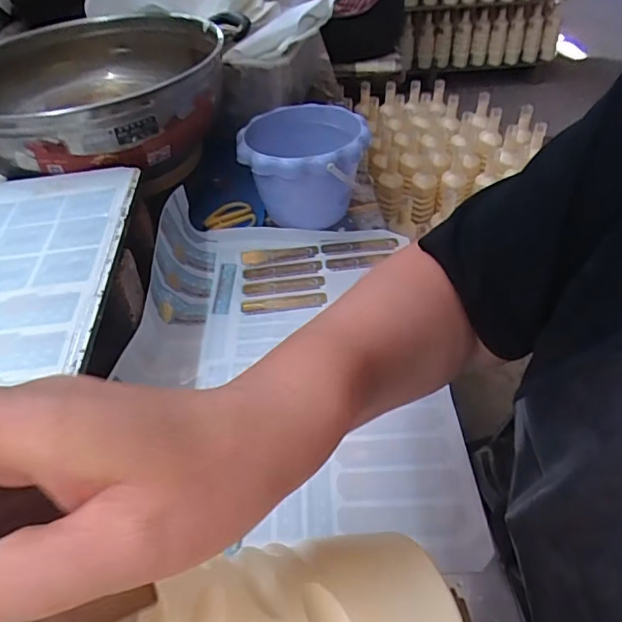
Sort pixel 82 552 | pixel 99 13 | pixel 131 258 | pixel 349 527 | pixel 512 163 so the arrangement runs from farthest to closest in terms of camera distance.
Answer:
pixel 512 163 > pixel 99 13 > pixel 131 258 > pixel 349 527 > pixel 82 552

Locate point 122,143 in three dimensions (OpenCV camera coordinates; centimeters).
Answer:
(-19.5, -17.3, 54.2)

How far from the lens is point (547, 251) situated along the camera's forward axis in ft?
0.946

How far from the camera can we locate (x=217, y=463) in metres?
0.160

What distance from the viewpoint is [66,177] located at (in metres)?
0.543

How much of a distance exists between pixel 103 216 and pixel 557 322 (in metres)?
0.387

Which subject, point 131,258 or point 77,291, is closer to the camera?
point 77,291

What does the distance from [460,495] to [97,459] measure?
326mm

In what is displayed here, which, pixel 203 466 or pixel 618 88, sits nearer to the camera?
pixel 203 466

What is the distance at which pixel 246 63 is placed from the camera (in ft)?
2.496

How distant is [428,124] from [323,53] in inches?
27.86

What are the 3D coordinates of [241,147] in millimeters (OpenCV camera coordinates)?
(-82, -192, 620)

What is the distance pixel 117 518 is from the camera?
0.472 feet

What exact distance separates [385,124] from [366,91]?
270 mm

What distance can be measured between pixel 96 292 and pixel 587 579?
1.203 ft

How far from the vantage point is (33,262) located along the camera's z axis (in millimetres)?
442

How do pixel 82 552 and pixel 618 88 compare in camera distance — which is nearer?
pixel 82 552

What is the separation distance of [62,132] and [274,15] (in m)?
0.477

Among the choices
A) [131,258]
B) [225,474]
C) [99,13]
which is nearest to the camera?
[225,474]

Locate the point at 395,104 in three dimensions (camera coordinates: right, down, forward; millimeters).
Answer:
(297, -732, 1890)

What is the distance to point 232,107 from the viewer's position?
0.877m

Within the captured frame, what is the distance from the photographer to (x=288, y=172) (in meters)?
0.587

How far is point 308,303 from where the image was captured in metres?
0.579
